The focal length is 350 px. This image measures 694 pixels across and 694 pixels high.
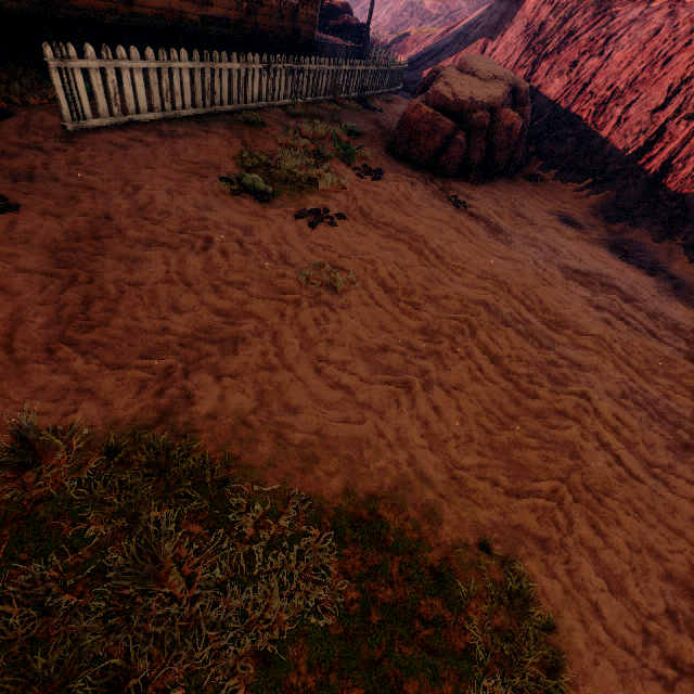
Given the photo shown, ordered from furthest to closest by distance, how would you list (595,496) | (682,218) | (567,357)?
(682,218) → (567,357) → (595,496)

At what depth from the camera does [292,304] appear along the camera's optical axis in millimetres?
3537

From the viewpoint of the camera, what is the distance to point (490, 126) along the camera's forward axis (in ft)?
25.1

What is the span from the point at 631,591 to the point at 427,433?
161 centimetres

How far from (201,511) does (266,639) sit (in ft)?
2.41

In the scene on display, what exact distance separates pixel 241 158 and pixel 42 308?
4.20m

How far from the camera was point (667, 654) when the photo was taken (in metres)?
2.09

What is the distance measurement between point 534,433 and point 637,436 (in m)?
1.14

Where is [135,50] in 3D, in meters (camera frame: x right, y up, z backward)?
(-3.29, 4.60, -5.39)

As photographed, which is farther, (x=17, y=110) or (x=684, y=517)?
(x=17, y=110)

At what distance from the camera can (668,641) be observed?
6.95 ft

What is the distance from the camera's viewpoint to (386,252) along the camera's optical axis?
4707 mm

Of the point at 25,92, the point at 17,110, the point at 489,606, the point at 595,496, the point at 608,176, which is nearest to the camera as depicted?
the point at 489,606

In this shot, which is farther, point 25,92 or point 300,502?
point 25,92

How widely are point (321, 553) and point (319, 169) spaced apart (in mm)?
5968

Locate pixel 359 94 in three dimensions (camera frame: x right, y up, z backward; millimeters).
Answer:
(394, 7969, -10969)

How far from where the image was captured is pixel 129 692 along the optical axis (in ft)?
4.92

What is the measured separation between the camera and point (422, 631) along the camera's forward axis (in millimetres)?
1878

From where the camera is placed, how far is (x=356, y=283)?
405cm

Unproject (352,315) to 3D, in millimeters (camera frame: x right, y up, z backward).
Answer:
(62, 332, -3605)

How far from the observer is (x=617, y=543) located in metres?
2.48

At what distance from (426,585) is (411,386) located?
4.94 feet

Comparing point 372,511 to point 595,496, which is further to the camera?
point 595,496
